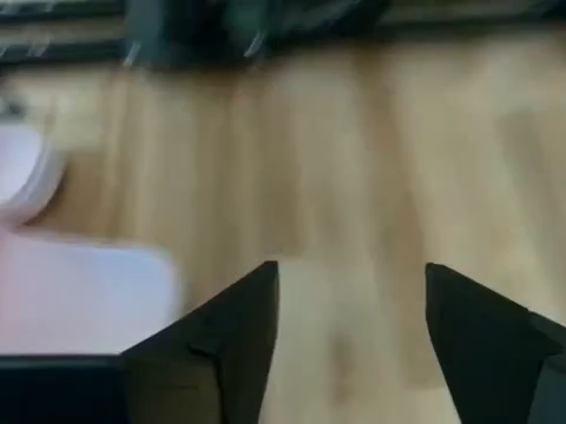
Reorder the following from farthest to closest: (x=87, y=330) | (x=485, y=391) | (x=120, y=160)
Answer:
1. (x=120, y=160)
2. (x=87, y=330)
3. (x=485, y=391)

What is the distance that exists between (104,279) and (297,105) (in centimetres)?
20.0

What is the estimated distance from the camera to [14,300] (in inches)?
11.35

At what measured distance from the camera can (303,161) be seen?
0.303 metres

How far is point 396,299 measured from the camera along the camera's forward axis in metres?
0.257

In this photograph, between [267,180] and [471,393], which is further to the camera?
[267,180]

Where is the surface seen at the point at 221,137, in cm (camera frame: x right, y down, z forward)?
(-5.0, -6.1, 32.0)

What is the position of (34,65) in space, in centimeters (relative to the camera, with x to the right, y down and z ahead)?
(-22.3, -13.3, 36.9)

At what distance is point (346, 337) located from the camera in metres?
0.253

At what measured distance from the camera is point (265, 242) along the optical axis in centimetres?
28.4

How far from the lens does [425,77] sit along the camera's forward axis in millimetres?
319

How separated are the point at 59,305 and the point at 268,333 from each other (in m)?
0.250

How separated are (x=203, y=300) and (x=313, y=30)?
0.805 ft

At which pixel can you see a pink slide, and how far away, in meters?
(25, 283), 0.293 meters

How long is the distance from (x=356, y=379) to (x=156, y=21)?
0.329 m

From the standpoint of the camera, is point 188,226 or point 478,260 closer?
point 478,260

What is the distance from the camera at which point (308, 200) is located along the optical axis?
11.46 inches

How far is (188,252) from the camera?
288 mm
